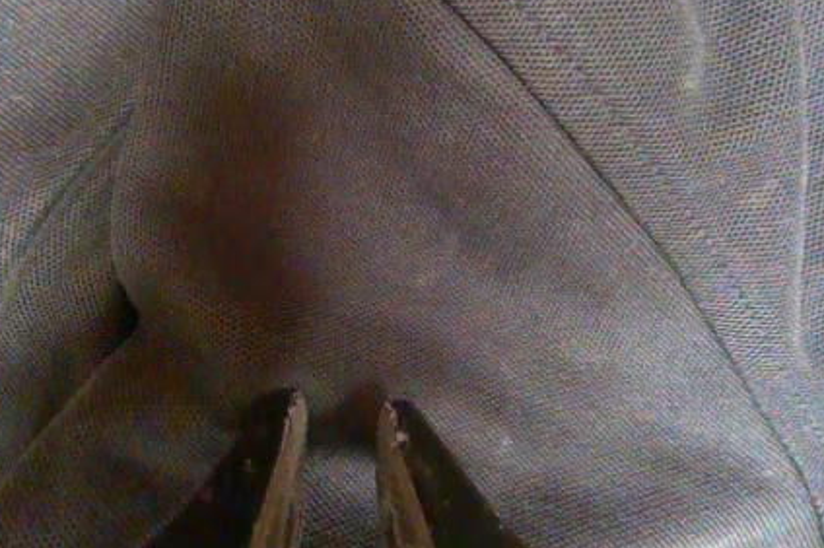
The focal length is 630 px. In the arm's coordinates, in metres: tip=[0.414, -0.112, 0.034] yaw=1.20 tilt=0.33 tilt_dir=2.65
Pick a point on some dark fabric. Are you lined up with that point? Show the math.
Dark fabric: pixel (463, 129)
Where the gripper would land: (338, 395)
Offset right in the picture ≈ 0.019 m
Offset up in the picture ≈ 0.045 m
Picture right, in the arm's axes = (cos(yaw), sin(yaw)) = (cos(1.20), sin(1.20)) = (0.362, 0.932)
Picture up, in the arm's axes = (-sin(yaw), cos(yaw)) = (-0.932, 0.362)
Move = offset right × picture right + offset up × picture up = 0.019 × (0.362, 0.932) + 0.045 × (-0.932, 0.362) = (-0.035, 0.034) m
New position = tip + move = (0.414, -0.112) + (-0.035, 0.034) = (0.379, -0.078) m
Distance to move = √((-0.035)² + 0.034²) = 0.049 m
Lined up (within 0.02 m)? 0.049 ≥ 0.02, so no
